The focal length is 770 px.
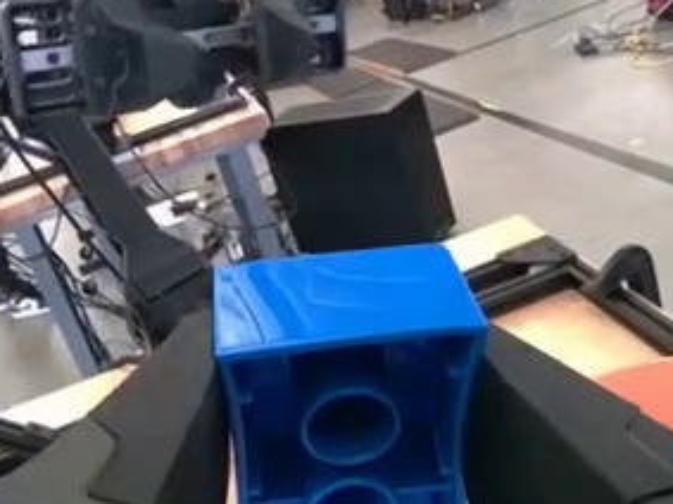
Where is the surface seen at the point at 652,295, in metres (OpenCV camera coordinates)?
(0.278, 0.038, 0.705)

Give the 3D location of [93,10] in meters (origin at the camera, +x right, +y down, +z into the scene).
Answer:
(-0.123, -0.122, 0.373)

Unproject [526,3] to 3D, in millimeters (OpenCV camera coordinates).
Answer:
(1385, -1833, 5680)

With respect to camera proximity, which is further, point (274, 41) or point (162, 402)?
point (274, 41)

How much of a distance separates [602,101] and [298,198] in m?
1.67

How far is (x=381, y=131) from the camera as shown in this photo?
248.5 centimetres

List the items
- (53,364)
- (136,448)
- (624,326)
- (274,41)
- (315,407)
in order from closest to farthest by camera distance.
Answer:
(136,448) → (315,407) → (274,41) → (624,326) → (53,364)

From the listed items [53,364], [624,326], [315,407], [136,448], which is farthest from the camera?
[53,364]

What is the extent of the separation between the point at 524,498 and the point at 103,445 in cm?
4.3

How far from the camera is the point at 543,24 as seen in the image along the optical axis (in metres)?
5.11

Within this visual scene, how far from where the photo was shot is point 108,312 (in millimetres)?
2366

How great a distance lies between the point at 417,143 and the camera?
2.59 metres

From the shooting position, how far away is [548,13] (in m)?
5.32

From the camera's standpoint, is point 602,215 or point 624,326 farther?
point 602,215

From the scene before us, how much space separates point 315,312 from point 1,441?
660mm

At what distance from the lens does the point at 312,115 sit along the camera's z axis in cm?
267.0

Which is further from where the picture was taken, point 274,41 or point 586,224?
point 586,224

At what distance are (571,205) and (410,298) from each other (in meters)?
2.79

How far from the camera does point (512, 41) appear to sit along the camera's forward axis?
501.5cm

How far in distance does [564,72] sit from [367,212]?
2020 mm

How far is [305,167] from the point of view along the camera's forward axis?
104.82 inches

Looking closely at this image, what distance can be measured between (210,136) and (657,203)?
61.18 inches

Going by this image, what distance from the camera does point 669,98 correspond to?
3.39 meters
